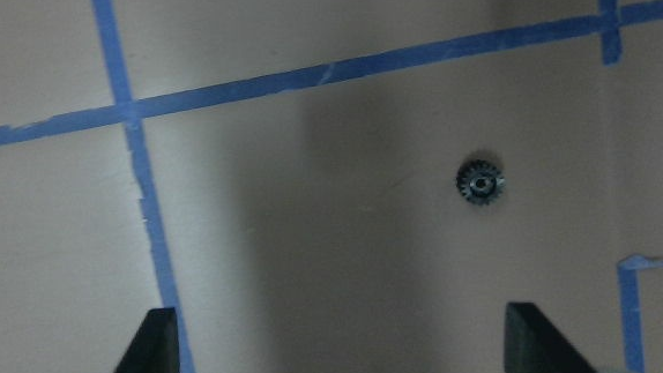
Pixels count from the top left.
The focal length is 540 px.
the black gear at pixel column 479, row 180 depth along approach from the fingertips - 0.118 meters
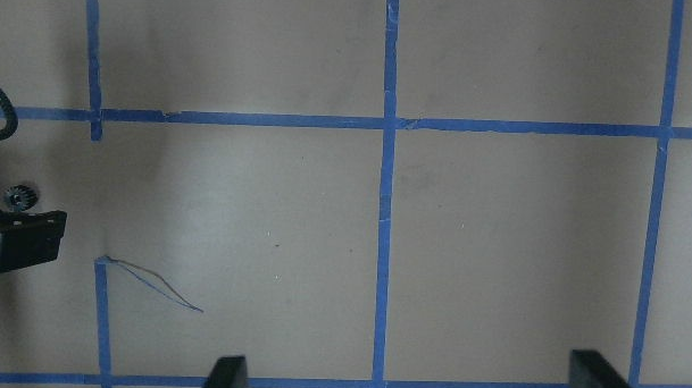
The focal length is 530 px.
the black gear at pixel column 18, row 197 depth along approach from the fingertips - 0.290 meters
